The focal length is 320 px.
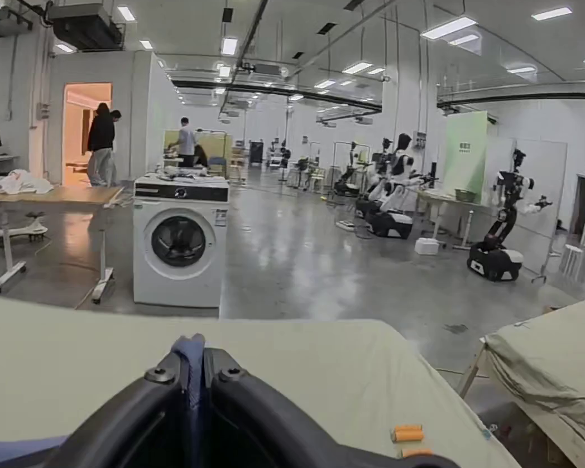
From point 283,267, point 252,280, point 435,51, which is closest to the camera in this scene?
point 252,280

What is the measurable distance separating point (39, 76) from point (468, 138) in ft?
26.644

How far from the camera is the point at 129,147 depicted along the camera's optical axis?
19.262 ft

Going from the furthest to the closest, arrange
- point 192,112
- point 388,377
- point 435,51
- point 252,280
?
point 192,112, point 435,51, point 252,280, point 388,377

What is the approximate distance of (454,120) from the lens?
16.296ft

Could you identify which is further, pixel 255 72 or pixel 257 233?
pixel 255 72

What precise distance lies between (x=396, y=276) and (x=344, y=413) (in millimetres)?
2814

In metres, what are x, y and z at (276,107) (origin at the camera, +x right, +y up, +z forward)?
(-0.306, 3.306, 7.950)

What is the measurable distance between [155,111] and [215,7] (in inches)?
151.08

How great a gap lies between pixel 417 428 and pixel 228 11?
31.178 ft

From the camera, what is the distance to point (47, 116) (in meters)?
5.064

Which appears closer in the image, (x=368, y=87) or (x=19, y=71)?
(x=19, y=71)

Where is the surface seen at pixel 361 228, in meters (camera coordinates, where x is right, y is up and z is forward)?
(1.146, 0.073, 5.202)

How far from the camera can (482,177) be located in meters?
4.354

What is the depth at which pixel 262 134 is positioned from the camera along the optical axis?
25.946 feet

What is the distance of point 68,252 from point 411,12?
26.366ft

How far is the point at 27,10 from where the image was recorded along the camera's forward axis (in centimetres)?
354.7

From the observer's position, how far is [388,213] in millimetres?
4725

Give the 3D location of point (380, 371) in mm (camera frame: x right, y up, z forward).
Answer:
(254, -366, 807)

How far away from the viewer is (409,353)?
0.906 metres

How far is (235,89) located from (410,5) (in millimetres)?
4849

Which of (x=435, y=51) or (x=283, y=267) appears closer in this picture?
(x=283, y=267)

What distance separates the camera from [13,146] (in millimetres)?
4417
